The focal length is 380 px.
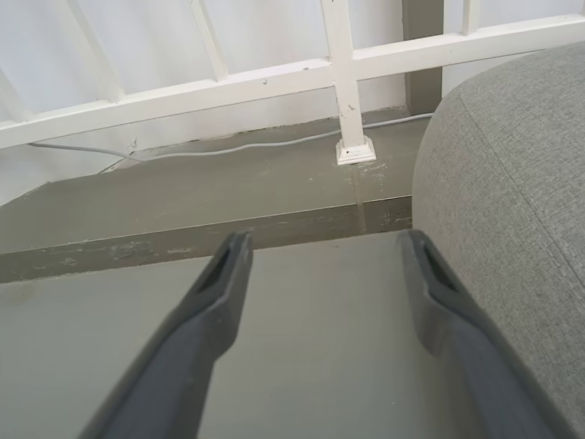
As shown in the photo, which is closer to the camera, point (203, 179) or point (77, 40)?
point (77, 40)

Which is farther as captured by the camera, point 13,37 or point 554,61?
point 13,37

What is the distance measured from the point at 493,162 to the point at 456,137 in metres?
0.056

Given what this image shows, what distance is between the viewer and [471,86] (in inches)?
11.99

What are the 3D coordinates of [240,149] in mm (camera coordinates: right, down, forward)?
(-113, -153, 822)

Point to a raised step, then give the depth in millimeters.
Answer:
[167,205], 726 millimeters

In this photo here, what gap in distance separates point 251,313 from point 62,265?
0.414m

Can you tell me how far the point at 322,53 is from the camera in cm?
81.3

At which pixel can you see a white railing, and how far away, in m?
(344, 67), 0.595 m

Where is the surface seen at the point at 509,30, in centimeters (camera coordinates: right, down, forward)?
(33.4, -29.2, 54.7)

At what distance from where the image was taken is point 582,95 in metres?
0.222

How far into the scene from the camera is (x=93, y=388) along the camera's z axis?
54.5 centimetres

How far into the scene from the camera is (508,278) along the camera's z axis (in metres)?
0.195

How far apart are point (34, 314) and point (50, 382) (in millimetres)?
173

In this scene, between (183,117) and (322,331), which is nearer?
(322,331)

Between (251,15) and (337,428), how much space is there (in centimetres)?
77.1

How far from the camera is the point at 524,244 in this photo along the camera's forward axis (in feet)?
0.622

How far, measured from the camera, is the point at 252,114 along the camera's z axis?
0.901 meters

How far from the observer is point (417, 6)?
0.689 m
